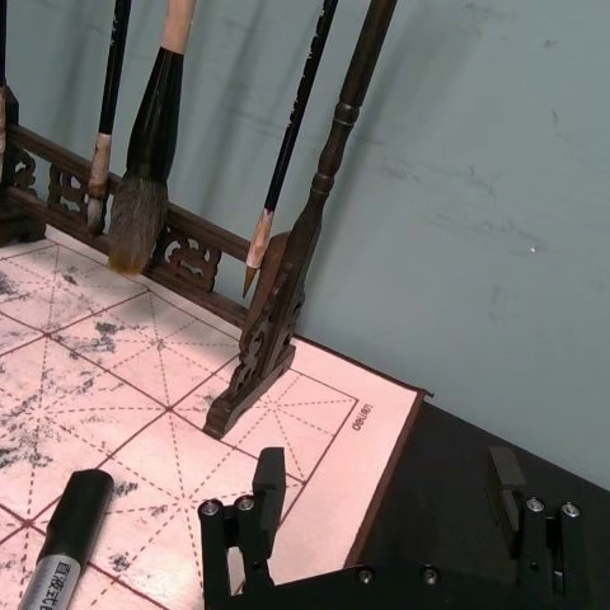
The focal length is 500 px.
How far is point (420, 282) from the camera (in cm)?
40.9
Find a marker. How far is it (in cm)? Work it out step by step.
Pixel: (76, 520)
Edge pixels: (47, 535), (91, 551)
Size in the image = sqrt((91 - 47)^2 + (551 - 535)^2) = 47 px
True size ≈ 2.0 cm
Depth = focal length * true size / size in the image = 500 * 2.0 / 47 = 21.3 cm
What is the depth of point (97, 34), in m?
0.42
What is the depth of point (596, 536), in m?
0.34
